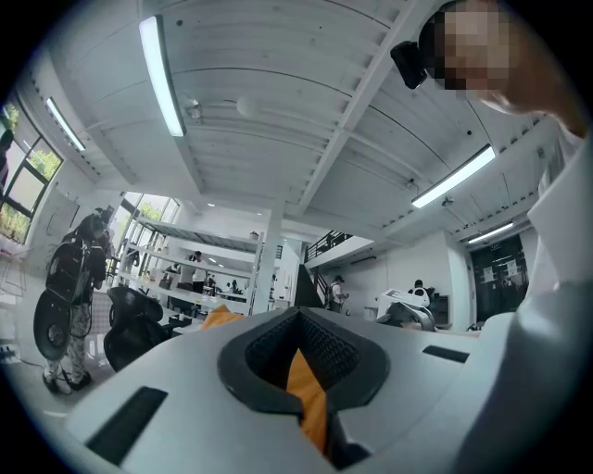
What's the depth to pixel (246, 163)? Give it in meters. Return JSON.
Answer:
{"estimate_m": 1.764}
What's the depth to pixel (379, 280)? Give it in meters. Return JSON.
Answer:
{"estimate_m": 3.753}
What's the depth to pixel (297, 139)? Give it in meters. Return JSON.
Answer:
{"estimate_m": 1.384}
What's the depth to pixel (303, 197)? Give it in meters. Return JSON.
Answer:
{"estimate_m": 2.242}
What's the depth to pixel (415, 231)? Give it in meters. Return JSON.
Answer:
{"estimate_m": 2.647}
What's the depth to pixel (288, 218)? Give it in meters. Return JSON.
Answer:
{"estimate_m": 2.594}
